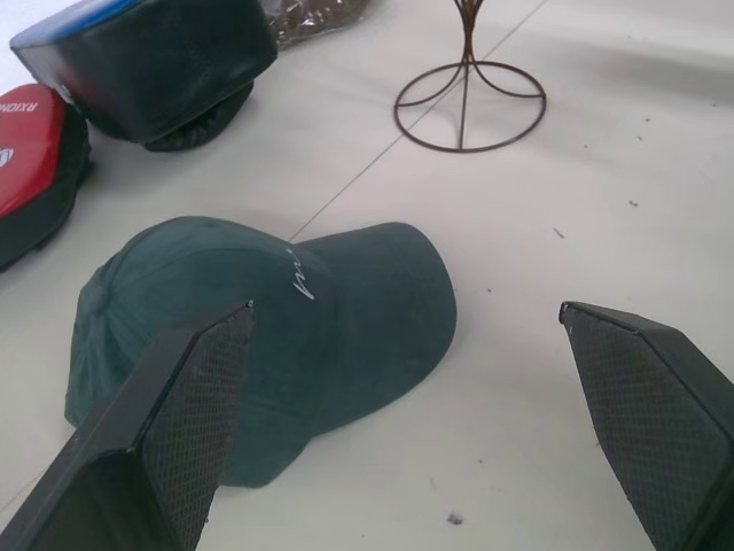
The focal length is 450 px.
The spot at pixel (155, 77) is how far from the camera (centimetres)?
41.6 centimetres
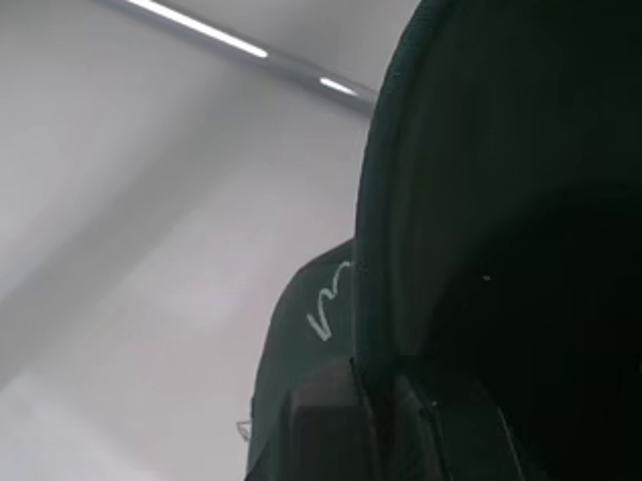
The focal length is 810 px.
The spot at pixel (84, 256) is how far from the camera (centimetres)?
82.6 centimetres
